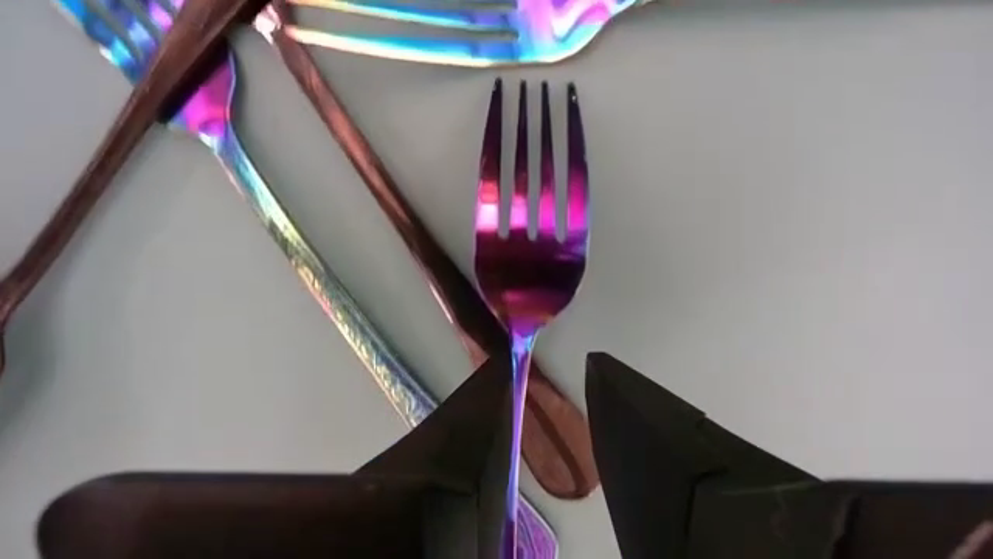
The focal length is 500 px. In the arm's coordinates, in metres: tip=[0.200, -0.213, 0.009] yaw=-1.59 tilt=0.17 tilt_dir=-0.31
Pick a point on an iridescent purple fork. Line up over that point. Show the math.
Iridescent purple fork: at (529, 274)
Going straight down, the gripper lands at: (537, 347)
Offset right in the picture ≈ -0.003 m
Offset up in the picture ≈ 0.021 m
Picture right, in the arm's axes = (cos(yaw), sin(yaw)) = (cos(-1.59), sin(-1.59)) = (-0.019, -1.000)
Picture up, in the arm's axes = (-sin(yaw), cos(yaw)) = (1.000, -0.019)
Move = offset right × picture right + offset up × picture up = -0.003 × (-0.019, -1.000) + 0.021 × (1.000, -0.019) = (0.021, 0.003) m
Goal = tip + move = (0.200, -0.213) + (0.021, 0.003) = (0.221, -0.210) m
Length of the move = √(0.021² + 0.003²) = 0.021 m
Already lined up (within 0.02 m)? 0.021 ≥ 0.02, so no
